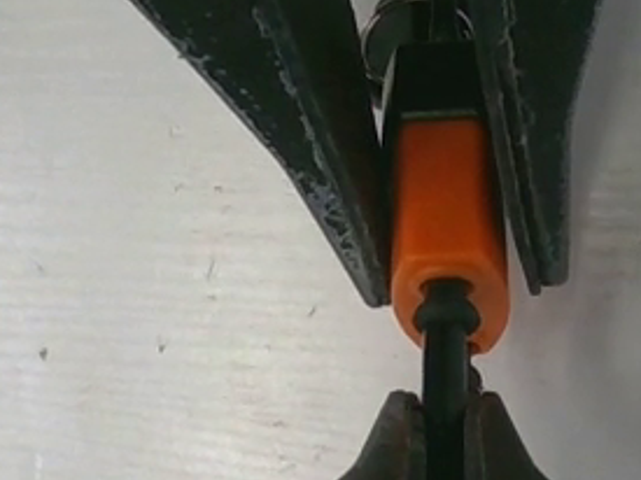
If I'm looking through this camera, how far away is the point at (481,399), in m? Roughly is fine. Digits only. 0.13
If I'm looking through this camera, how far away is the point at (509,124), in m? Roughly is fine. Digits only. 0.12
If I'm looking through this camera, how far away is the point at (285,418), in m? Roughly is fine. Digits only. 0.20
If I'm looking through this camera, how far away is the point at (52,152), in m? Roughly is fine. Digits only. 0.22
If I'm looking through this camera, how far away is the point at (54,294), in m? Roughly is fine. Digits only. 0.22
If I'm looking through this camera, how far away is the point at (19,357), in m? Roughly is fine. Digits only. 0.22
